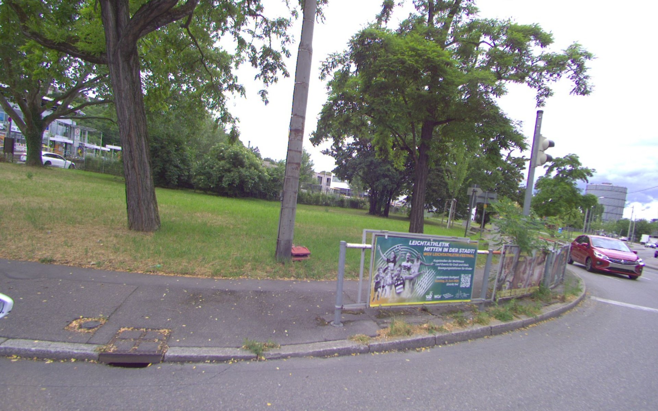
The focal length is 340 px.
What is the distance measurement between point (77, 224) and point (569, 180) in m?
61.0

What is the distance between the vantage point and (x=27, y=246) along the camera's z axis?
207 inches

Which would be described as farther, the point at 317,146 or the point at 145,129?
the point at 317,146

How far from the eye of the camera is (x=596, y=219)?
2781 inches

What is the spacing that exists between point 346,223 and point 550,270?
9.30m

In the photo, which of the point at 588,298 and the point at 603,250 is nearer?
the point at 588,298

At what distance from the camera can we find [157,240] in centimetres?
654

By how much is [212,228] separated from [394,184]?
19.5 metres

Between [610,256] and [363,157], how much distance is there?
52.7ft

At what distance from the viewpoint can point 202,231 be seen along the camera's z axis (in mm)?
8041

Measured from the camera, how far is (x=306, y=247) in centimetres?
710

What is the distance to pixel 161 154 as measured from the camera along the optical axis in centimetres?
2440

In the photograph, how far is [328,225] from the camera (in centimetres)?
1367

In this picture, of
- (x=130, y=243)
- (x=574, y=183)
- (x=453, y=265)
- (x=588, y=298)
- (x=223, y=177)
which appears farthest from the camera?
(x=574, y=183)

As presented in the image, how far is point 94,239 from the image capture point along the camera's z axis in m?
6.11

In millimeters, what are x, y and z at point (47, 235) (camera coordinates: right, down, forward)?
(-5036, 359, 6024)

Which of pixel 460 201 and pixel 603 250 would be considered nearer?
pixel 603 250

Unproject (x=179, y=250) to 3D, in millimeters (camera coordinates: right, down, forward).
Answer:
(-2775, 628, 6218)

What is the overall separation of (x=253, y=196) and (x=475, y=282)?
2536 centimetres

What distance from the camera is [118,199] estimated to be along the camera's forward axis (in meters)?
12.0

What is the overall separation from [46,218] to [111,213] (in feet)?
5.70

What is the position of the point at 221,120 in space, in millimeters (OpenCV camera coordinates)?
(-3659, -3057, 11377)

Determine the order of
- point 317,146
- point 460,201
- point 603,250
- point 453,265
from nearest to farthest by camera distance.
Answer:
1. point 453,265
2. point 603,250
3. point 317,146
4. point 460,201
